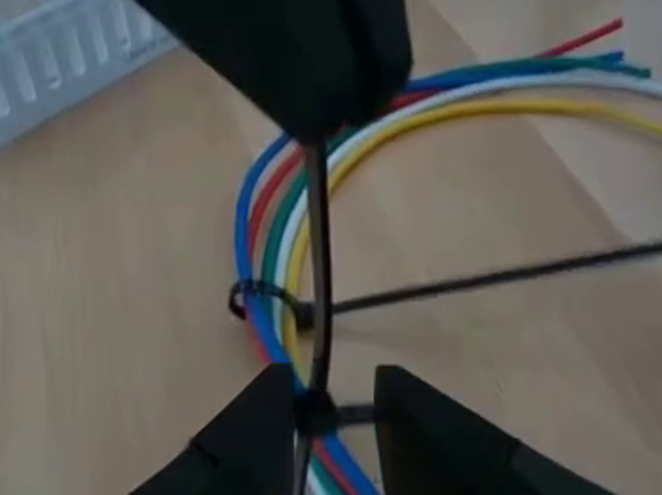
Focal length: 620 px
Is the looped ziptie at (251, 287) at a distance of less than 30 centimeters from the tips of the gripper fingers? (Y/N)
Y.
